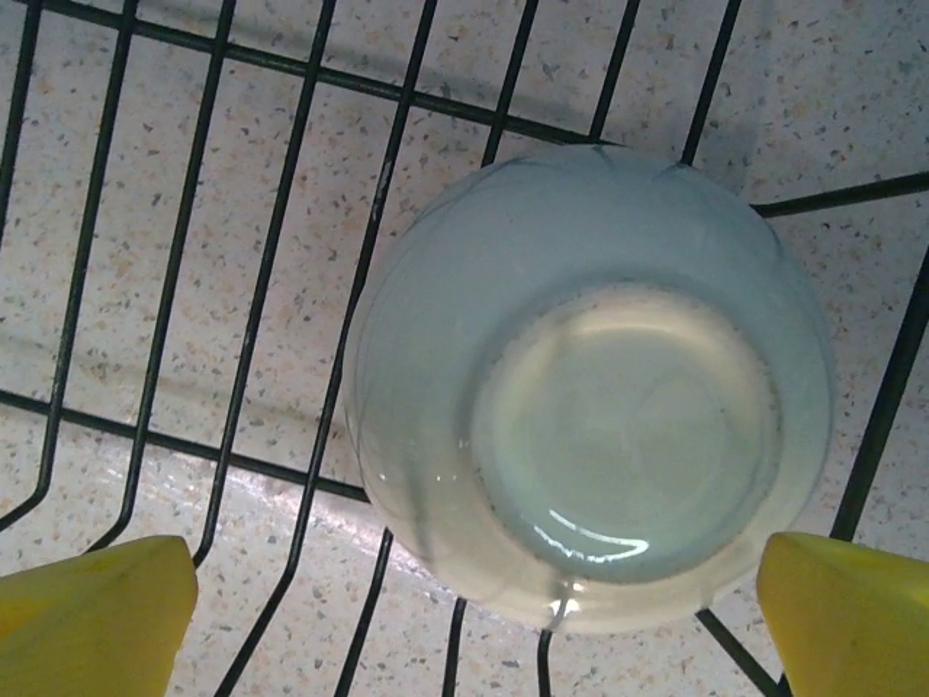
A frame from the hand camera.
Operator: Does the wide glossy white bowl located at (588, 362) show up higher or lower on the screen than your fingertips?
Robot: higher
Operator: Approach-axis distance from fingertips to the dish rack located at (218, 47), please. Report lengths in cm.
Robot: 10.7 cm
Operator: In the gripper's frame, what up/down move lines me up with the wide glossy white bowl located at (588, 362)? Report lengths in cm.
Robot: 3.2 cm up
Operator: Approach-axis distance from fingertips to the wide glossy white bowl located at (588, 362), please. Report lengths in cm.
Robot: 1.1 cm
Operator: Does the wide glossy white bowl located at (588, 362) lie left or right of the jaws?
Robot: right
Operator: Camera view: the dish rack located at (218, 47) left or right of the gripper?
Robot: left
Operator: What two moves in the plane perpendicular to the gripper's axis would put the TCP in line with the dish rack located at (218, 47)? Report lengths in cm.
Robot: 7.0 cm left and 8.0 cm up
